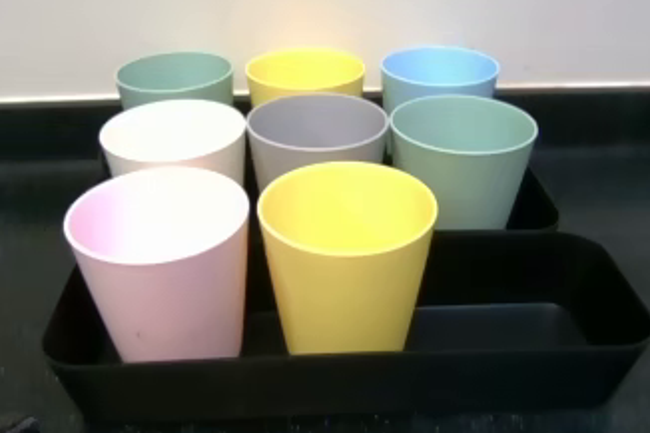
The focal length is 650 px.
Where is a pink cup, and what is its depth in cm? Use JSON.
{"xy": [156, 264], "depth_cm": 23.7}
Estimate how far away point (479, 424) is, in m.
0.287
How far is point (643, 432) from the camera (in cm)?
28.2
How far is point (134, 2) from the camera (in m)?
0.440
